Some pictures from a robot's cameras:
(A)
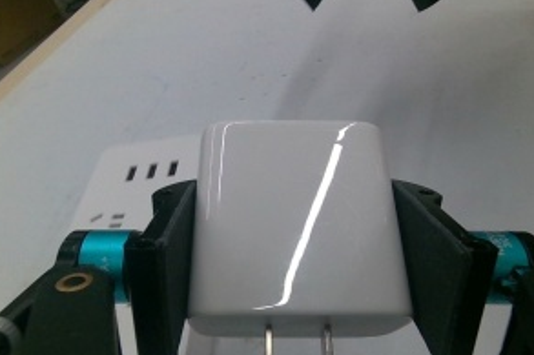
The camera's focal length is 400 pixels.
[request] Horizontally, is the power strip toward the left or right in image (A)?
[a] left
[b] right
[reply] a
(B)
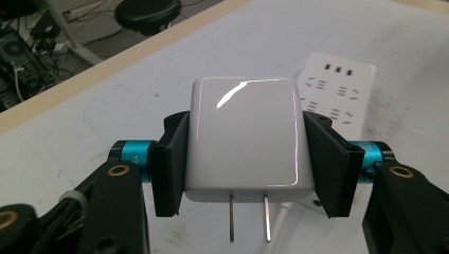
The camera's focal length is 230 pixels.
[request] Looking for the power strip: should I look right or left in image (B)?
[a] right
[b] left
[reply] a
